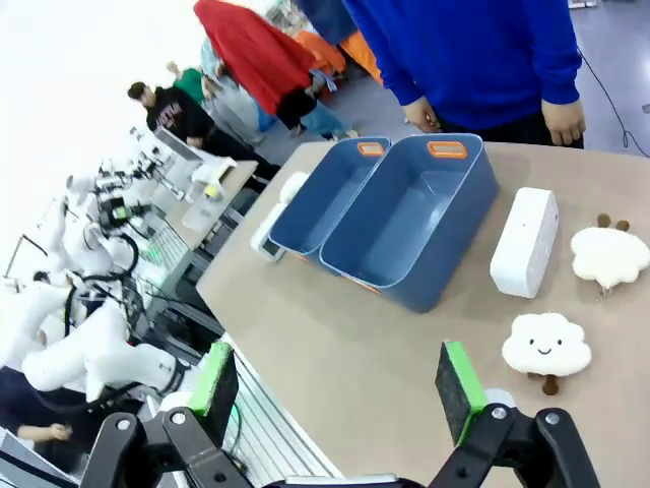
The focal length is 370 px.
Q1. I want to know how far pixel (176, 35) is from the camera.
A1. About 395.6 cm

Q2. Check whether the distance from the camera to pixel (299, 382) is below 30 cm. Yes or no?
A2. No

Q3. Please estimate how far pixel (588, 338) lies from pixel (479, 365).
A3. About 13.9 cm

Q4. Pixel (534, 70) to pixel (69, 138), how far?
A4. About 473.8 cm

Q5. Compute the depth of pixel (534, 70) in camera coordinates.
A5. About 52.1 cm

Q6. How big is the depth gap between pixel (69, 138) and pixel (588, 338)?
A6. About 322.9 cm

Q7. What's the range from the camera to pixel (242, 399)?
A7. About 89.6 cm

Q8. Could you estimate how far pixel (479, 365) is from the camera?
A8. About 41.0 cm

